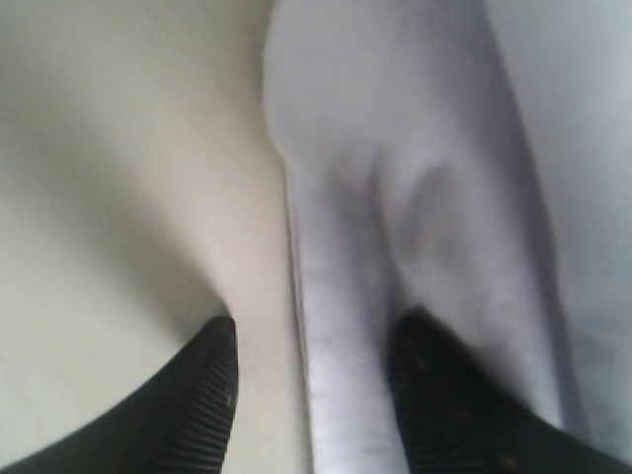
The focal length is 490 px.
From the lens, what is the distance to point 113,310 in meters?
0.11

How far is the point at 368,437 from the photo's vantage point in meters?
0.12

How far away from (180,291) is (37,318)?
0.107ft

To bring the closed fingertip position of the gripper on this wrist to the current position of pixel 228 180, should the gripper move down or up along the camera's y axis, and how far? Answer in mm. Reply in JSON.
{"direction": "up", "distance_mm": 39}

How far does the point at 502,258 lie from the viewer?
104 millimetres

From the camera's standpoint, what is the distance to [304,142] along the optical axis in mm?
96

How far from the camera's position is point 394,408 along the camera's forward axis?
0.380 ft

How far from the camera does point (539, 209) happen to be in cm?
10.1

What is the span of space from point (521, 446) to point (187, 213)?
0.07 metres

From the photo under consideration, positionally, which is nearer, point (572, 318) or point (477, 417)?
point (477, 417)

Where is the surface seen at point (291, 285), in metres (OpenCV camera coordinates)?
(-0.005, 0.015, 0.107)

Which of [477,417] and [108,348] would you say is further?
[108,348]

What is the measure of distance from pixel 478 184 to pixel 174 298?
2.73 inches

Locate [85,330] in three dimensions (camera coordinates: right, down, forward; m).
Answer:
(-0.051, 0.025, 0.110)

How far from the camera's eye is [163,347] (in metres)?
0.11

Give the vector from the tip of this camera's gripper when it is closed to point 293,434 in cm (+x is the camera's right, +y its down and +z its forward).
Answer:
(-0.5, 2.2, 0.2)

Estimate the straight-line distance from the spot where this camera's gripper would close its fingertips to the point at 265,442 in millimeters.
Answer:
27

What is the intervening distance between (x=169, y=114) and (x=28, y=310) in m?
0.06

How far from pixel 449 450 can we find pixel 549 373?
4.6 cm

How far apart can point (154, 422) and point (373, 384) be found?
0.195 ft

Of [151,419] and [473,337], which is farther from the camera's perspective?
[473,337]

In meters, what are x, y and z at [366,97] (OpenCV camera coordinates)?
(0.010, -0.023, 0.094)

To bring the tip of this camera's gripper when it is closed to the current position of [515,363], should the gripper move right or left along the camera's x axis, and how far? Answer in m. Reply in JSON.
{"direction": "right", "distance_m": 0.046}

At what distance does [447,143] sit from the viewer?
3.80 inches

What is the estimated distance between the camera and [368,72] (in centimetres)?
9.2
